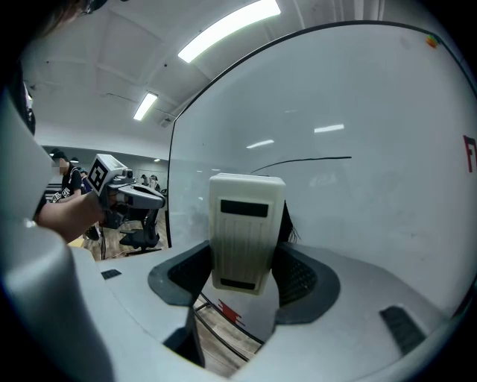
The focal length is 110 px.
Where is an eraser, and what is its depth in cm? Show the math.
Position in the image: (245, 232)
Edge pixels: (209, 232), (278, 236)
Size in pixels = √((278 - 209)² + (236 - 232)²) = 69 px
Actual size ≈ 5.1 cm
Depth = focal length · actual size / size in pixels = 110 · 5.1 / 69 = 8.1 cm
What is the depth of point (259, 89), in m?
0.21
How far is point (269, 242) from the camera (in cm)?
7.4
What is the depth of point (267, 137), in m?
0.20
